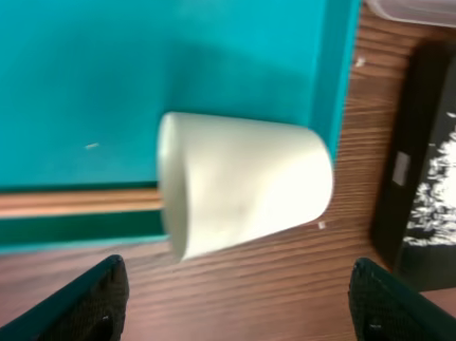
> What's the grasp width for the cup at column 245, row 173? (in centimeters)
Something like 6.4 centimeters.
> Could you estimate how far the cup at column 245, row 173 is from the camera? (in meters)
0.165 meters, roughly.
